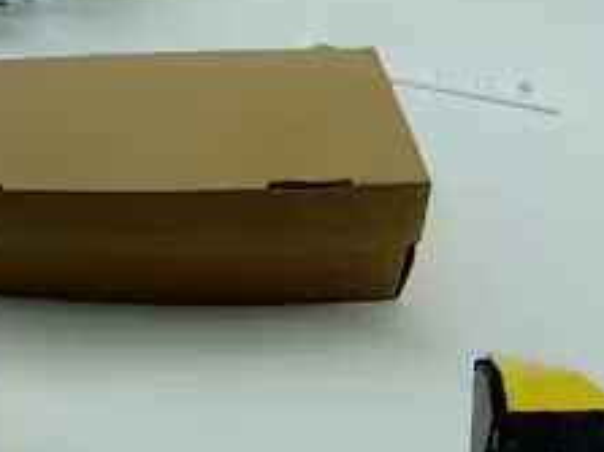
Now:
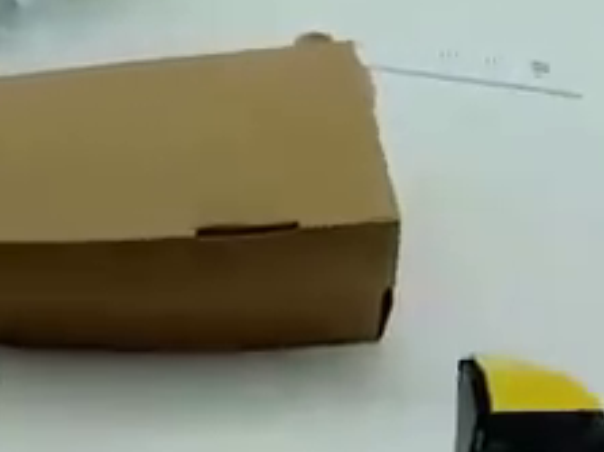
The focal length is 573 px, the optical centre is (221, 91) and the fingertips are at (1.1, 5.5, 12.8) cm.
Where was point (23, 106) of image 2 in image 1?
[81, 80]
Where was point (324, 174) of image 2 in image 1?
[360, 146]
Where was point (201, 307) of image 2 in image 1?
[249, 260]
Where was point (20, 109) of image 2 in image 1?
[79, 82]
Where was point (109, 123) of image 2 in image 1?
[167, 97]
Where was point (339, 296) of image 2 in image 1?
[371, 250]
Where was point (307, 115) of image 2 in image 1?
[341, 99]
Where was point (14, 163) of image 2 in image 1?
[83, 126]
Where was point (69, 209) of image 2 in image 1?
[141, 165]
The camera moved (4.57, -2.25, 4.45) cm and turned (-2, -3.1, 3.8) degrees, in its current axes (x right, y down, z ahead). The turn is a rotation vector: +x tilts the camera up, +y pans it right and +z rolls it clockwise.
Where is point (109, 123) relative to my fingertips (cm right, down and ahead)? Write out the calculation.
In image 1: (167, 97)
Lens distortion: small
Corrected for the turn = (167, 97) rotated by (2, 3.1, -3.8) degrees = (198, 80)
Disparity in x = 198 - 109 = 89 px
Pixels from centre = 198 - 221 = -23 px
Depth = (focal length * move right - pixels from centre * move ahead) / disparity = (573 * 4.57 - (-23) * 4.45) / 89 = (2618.61 - (-102.35)) / 89 = 2720.96 / 89 = 30.6 cm
Right of the camera = (x - centre x) * depth / focal length = (109 - 221) * 30.6 / 573 = -6.0 cm
Down from the camera = (y - centre y) * depth / focal length = (123 - 91) * 30.6 / 573 = 1.7 cm
Offset = (right, down, depth) - fingertips = (-6.0, 1.7, 30.6) - (1.1, 5.5, 12.8) = (-7.1, -3.8, 17.8) cm
Would closing now pinch that exact spot? no
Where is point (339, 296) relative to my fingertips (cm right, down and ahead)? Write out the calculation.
In image 1: (371, 250)
Lens distortion: large, but it mostly cancels out here
Corrected for the turn = (371, 250) rotated by (2, 3.1, -3.8) degrees = (413, 220)
Disparity in y = 220 - 296 = -76 px
Pixels from centre = 220 - 91 = 129 px
Depth = (focal length * move down - pixels from centre * move ahead) / disparity = (573 * (-2.25) - 129 * 4.45) / (-76) = (-1289.25 - 574.05) / (-76) = -1863.3 / (-76) = 24.5 cm
Right of the camera ≈ 5.4 cm
Down from the camera ≈ 9.3 cm
Offset = (right, down, depth) - fingertips = (5.4, 9.3, 24.5) - (1.1, 5.5, 12.8) = (4.3, 3.8, 11.7) cm
Would closing now pinch that exact spot? no
